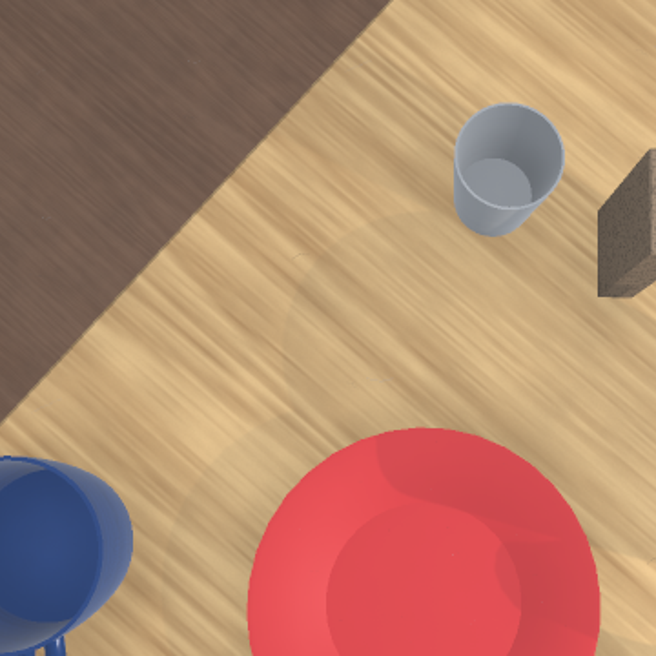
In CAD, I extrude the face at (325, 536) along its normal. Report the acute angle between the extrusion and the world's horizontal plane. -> About 67 deg.
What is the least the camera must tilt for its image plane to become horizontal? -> About 9 deg.
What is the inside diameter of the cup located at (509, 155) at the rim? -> About 5.0 cm.
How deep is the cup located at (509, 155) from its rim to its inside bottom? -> About 6.9 cm.
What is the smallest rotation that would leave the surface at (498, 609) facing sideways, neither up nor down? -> About 90 deg.
